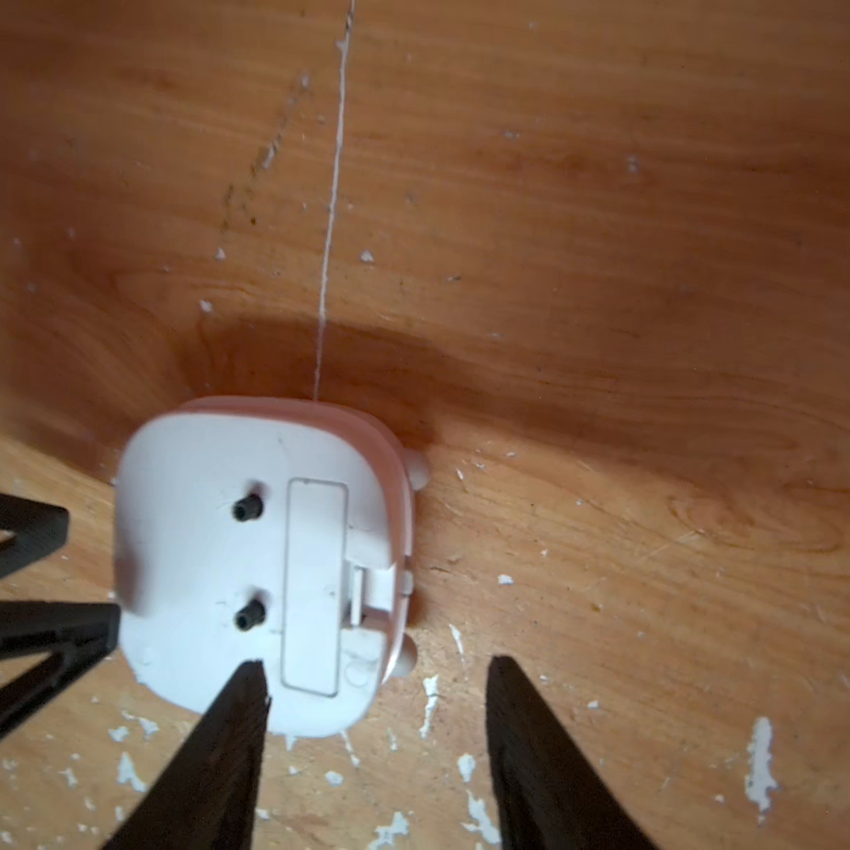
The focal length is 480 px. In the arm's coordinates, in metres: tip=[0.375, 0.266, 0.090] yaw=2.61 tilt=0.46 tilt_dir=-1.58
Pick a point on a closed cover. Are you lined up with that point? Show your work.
Closed cover: pixel (314, 581)
Spot straight below the gripper: (433, 557)
Offset right in the picture ≈ -0.028 m
Offset up in the picture ≈ 0.004 m
Picture right, in the arm's axes = (cos(yaw), sin(yaw)) = (cos(2.61), sin(2.61)) = (-0.862, 0.507)
Picture up, in the arm's axes = (-sin(yaw), cos(yaw)) = (-0.507, -0.862)
Move = offset right × picture right + offset up × picture up = -0.028 × (-0.862, 0.507) + 0.004 × (-0.507, -0.862) = (0.022, -0.018) m
Goal = tip + move = (0.375, 0.266) + (0.022, -0.018) = (0.397, 0.248) m
Length of the move = √(0.022² + (-0.018)²) = 0.028 m
Lined up (within 0.02 m)? 0.028 ≥ 0.02, so no
